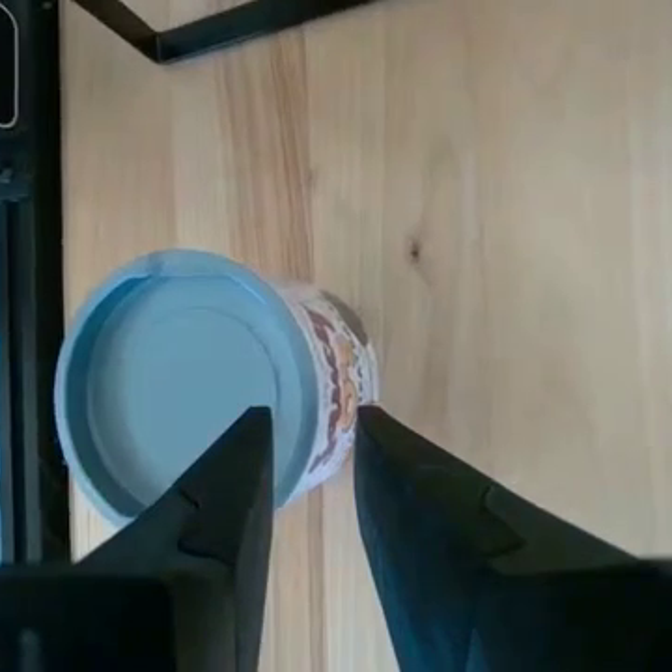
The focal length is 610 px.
Q: distance from camera to the grey-topped can seen at (202, 381)? Roughly is fine. Reply in plain English.
A: The distance from the camera to the grey-topped can seen at (202, 381) is 13 centimeters.
Q: State whether the grey-topped can seen at (202, 381) appears left or right of the gripper. Reply in plain English.
A: With the gripper as reference, the grey-topped can seen at (202, 381) sits to the left.
